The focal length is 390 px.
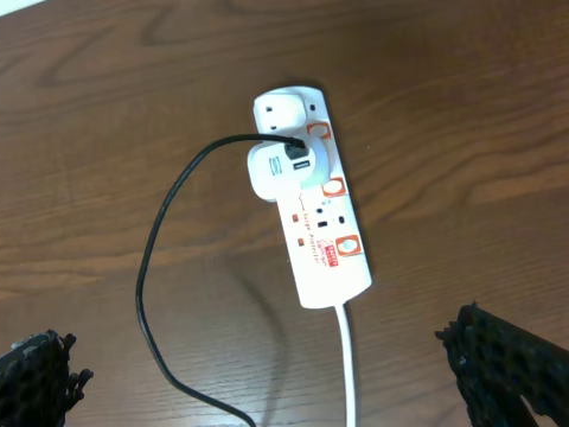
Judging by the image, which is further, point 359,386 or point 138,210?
point 138,210

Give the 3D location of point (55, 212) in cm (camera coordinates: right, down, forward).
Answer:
(-25.7, -0.1, 40.5)

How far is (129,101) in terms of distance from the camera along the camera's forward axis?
41.4 cm

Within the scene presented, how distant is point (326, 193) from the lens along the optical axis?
0.359m

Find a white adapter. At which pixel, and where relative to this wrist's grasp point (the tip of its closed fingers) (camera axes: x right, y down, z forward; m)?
(276,172), offset (0.003, -0.069, 0.237)

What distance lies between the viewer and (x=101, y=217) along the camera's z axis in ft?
1.311

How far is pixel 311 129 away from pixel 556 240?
230 millimetres

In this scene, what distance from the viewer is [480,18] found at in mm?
387

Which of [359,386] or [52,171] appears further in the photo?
[52,171]

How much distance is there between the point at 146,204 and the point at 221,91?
0.144 meters

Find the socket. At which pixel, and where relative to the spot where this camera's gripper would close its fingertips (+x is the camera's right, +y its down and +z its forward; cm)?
(313,203), offset (3.6, -4.4, 26.2)

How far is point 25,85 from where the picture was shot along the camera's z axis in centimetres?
43.0

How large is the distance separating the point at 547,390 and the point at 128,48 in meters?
0.472

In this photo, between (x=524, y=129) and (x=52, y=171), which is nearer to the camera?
(x=524, y=129)

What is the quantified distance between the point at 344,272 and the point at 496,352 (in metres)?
0.263

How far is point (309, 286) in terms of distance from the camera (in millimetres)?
345

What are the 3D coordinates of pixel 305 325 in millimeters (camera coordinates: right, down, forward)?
(19, 105, 366)

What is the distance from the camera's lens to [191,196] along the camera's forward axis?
1.290ft

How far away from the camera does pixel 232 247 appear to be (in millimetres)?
382
